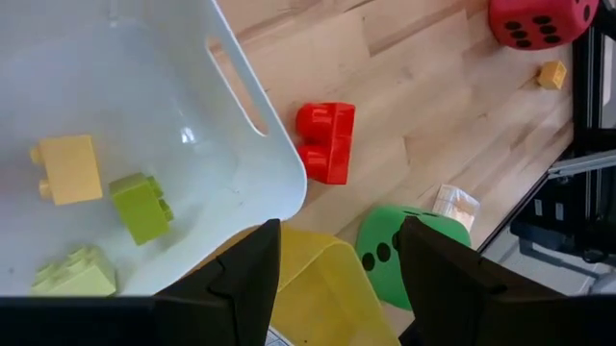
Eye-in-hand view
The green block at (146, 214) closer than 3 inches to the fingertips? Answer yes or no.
no
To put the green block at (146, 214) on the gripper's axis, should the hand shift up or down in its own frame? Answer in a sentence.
In the gripper's own frame, the vertical direction toward the green block at (146, 214) is down.
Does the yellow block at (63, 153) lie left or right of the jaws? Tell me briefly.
Left for the yellow block at (63, 153).
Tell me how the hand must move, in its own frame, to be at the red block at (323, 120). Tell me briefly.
0.0 inches left, 0.6 inches up and 5.5 inches forward, gripper frame.
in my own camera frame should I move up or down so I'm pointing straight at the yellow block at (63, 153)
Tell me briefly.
Should be up.
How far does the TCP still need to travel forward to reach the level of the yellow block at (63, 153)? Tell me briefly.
1.8 inches or so.
